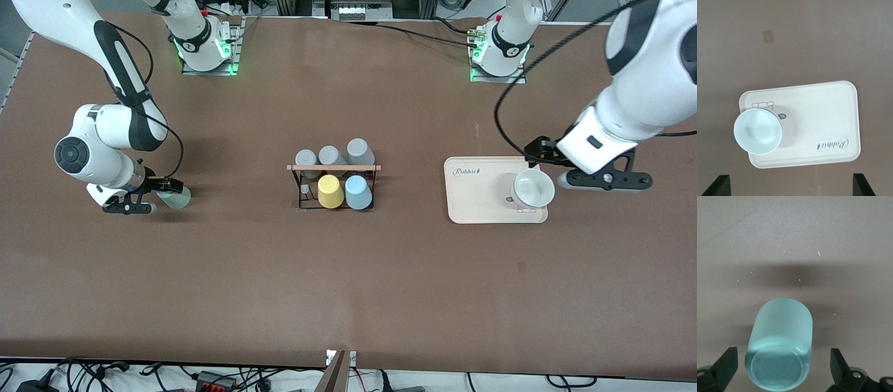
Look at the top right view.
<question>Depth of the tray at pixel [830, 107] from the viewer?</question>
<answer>The depth is 53.5 cm.</answer>
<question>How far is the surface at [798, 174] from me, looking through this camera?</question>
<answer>Close to 58.1 cm.</answer>
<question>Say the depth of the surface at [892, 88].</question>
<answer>Looks like 51.3 cm.</answer>
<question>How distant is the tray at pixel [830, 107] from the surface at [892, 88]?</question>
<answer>It comes to 16.6 cm.</answer>
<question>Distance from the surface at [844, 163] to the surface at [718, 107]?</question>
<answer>roughly 37.7 cm</answer>
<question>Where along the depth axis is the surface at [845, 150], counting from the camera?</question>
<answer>55.3 cm or so.</answer>
